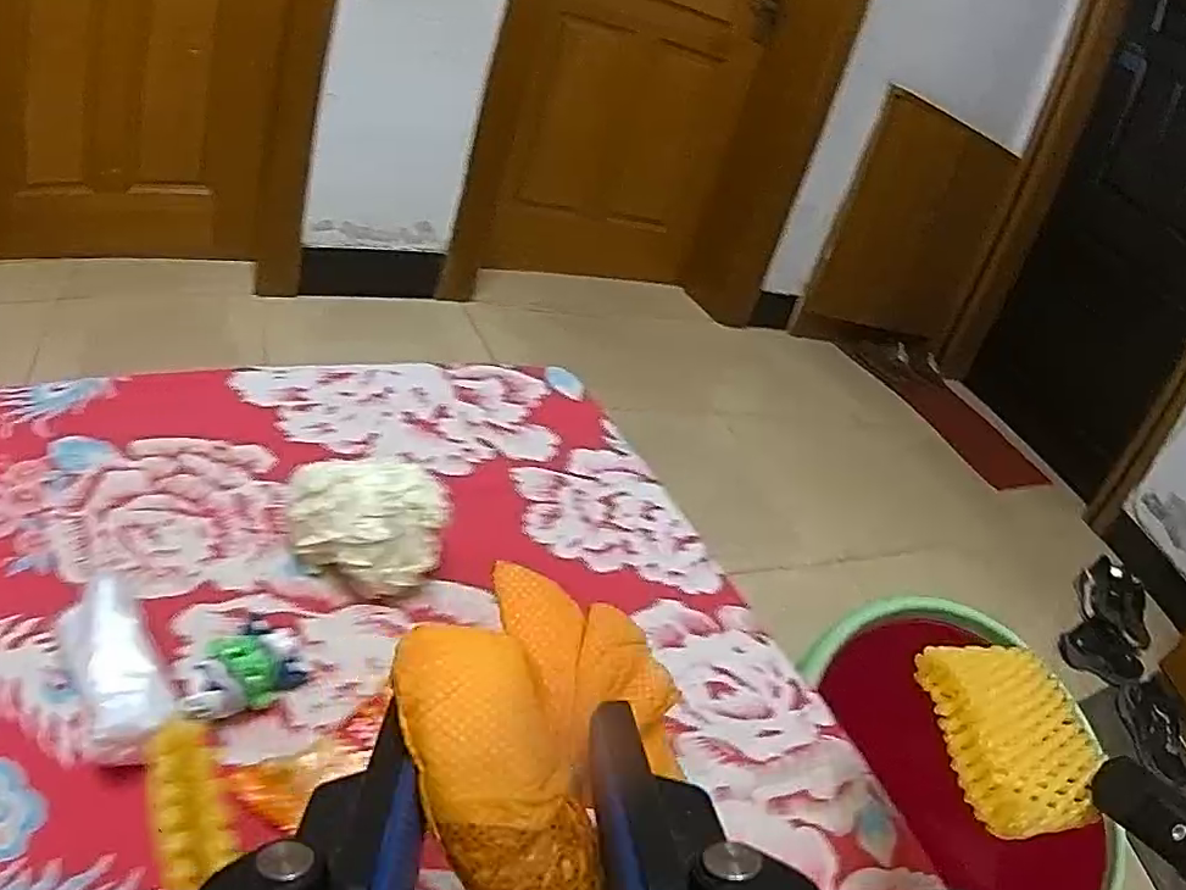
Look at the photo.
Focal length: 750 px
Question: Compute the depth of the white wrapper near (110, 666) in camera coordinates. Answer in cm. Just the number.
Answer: 21.6

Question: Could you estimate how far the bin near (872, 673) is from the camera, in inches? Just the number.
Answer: 17.3

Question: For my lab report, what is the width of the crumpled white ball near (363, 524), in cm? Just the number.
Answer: 6.4

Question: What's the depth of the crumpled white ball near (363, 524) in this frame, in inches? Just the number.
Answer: 11.0

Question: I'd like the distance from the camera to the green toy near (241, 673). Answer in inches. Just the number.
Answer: 9.4

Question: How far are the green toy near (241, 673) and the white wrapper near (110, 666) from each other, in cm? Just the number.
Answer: 4.6

